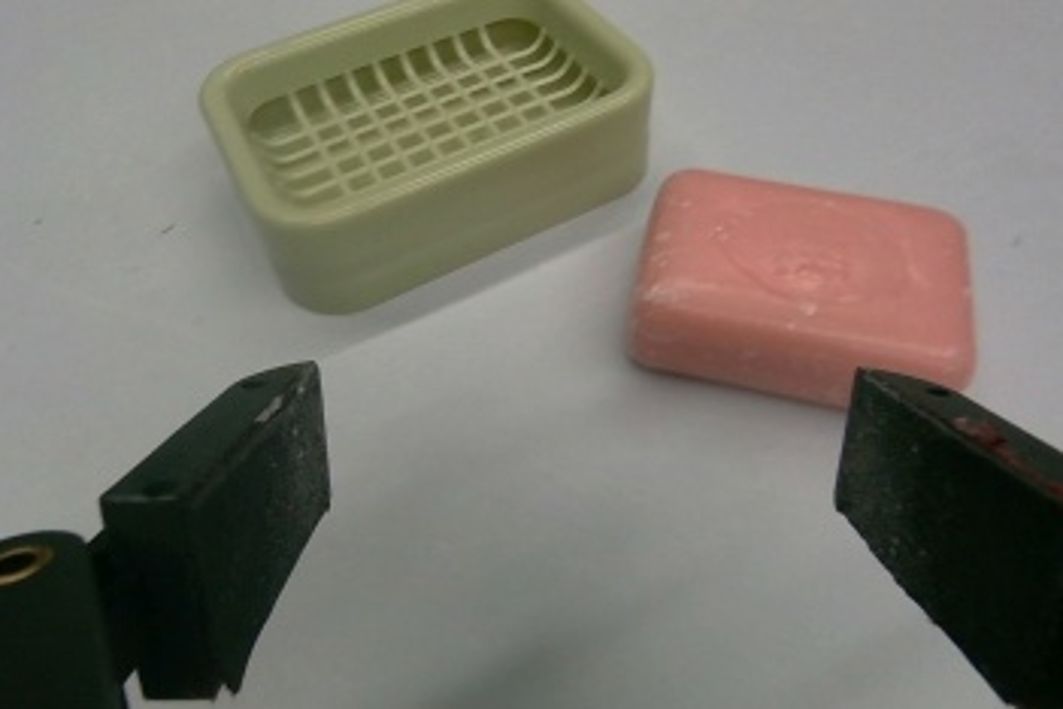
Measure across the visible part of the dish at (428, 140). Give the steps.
Real size ≈ 11.8 cm
Opposite edges: (250, 205), (624, 40)
Apparent size = √((624 - 250)² + (205 - 40)²) = 409 px
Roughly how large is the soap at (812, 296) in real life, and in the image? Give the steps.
Real size ≈ 7.5 cm
Opposite edges: (639, 268), (974, 323)
Apparent size = √((974 - 639)² + (323 - 268)²) = 339 px
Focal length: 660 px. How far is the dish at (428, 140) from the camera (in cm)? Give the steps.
Depth = focal length × real size / apparent size = 660 × 11.8 / 409 = 19.0 cm
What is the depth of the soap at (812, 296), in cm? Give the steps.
Depth = focal length × real size / apparent size = 660 × 7.5 / 339 = 14.6 cm
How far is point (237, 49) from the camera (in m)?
0.257
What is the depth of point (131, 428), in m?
0.169
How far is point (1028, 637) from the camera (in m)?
0.065
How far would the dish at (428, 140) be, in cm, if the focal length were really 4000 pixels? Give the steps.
Depth = focal length × real size / apparent size = 4000 × 11.8 / 409 = 115.4 cm
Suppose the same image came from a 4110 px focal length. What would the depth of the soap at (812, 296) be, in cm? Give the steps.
Depth = focal length × real size / apparent size = 4110 × 7.5 / 339 = 90.9 cm
